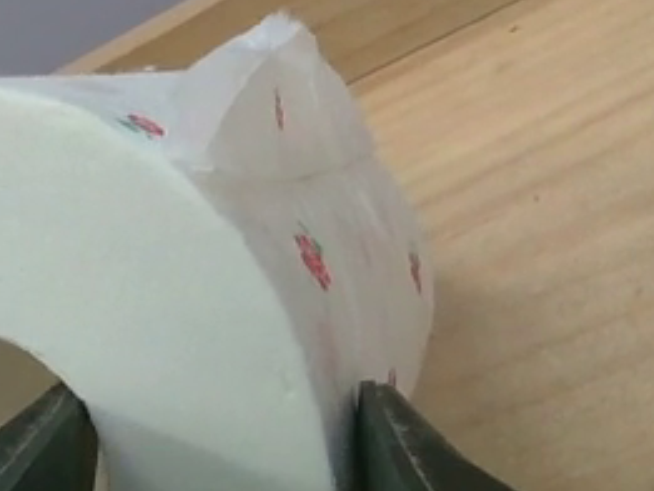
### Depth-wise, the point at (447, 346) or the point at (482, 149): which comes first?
The point at (447, 346) is nearer the lens.

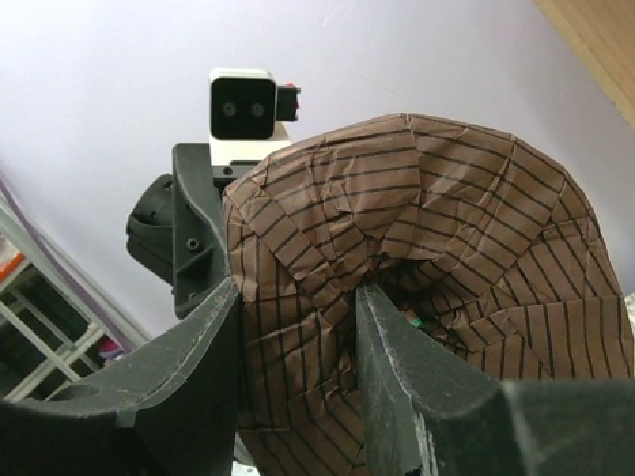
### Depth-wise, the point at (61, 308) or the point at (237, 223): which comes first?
The point at (237, 223) is nearer the lens.

